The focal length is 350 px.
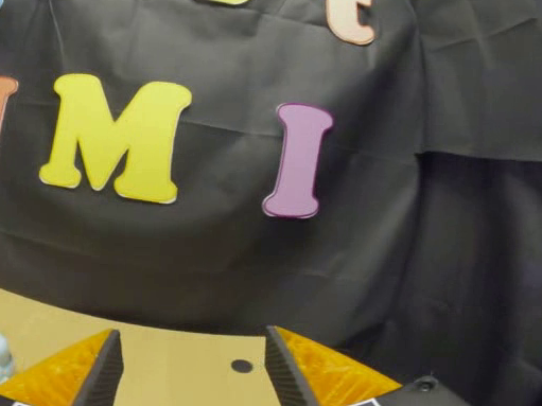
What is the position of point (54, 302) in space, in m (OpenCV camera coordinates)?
(-0.545, 0.311, 0.704)

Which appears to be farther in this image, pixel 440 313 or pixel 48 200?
pixel 440 313

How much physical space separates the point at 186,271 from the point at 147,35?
68.7 centimetres

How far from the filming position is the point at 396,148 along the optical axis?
3.142ft

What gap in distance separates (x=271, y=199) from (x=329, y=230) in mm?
196

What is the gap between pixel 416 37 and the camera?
101.9 cm

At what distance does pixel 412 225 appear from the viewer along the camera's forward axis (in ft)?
3.198

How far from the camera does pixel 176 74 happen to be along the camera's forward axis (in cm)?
72.9

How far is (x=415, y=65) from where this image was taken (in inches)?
39.49

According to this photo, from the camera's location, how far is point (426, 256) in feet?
3.050

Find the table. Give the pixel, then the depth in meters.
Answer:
[194,391], 0.543 meters

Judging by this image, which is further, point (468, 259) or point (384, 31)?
point (384, 31)

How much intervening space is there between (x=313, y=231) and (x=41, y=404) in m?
0.812

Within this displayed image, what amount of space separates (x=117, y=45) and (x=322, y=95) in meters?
0.553

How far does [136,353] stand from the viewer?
24.35 inches

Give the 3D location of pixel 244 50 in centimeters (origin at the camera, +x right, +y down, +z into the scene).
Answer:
(-5.1, -44.5, 78.1)

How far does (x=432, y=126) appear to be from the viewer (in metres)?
0.981
